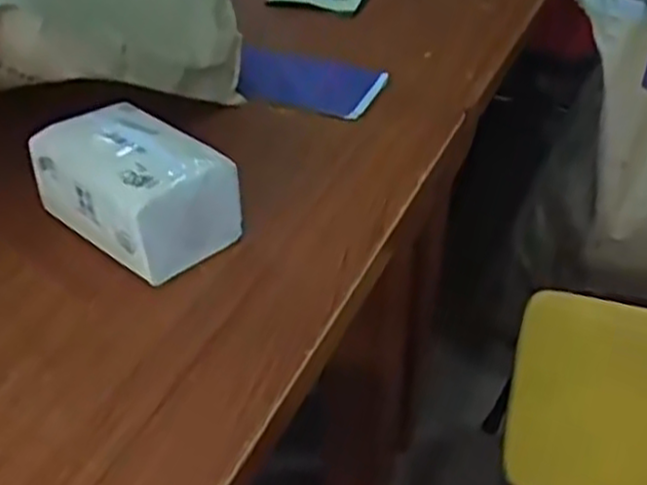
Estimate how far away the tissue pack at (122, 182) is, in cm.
56.9
